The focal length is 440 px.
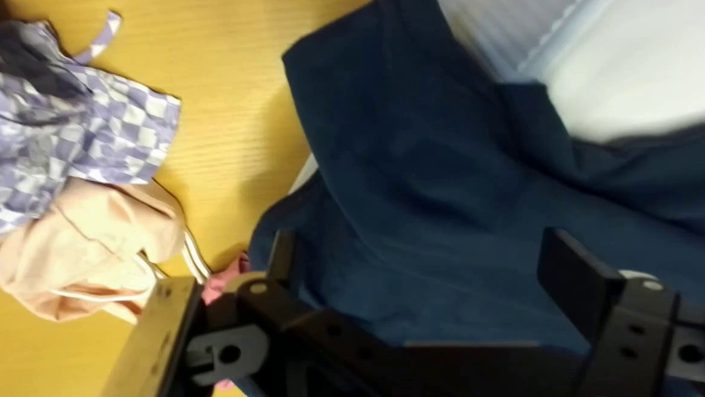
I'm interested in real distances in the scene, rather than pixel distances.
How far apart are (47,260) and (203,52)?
227mm

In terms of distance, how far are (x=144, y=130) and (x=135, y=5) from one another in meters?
0.09

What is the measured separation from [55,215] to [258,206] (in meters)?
0.16

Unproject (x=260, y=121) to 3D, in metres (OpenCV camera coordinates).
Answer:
(-0.074, -0.062, 0.354)

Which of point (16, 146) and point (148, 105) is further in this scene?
point (148, 105)

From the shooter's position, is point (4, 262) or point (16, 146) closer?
point (16, 146)

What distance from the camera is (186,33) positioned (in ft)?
1.01

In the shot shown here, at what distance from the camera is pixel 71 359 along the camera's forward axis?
53.8 centimetres

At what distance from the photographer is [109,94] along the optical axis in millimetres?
324

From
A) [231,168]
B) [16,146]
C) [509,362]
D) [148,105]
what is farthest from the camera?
[231,168]

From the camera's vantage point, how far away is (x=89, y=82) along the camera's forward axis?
0.32m

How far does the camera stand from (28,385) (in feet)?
1.86

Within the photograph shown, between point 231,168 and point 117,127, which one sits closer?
point 117,127

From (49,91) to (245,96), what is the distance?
129 mm

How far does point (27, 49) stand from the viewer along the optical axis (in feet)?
0.97

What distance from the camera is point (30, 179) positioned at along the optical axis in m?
0.31

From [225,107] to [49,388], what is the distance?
49.2 centimetres

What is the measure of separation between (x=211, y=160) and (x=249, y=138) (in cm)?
4.0

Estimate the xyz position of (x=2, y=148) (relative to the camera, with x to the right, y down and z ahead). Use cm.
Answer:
(-22.3, -3.2, 27.9)

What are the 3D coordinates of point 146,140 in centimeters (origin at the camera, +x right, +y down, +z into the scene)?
(-16.3, -4.6, 34.9)

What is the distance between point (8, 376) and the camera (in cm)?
55.1

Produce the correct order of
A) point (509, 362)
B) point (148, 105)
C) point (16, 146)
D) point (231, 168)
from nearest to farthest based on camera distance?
point (509, 362), point (16, 146), point (148, 105), point (231, 168)

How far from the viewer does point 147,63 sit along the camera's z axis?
317mm
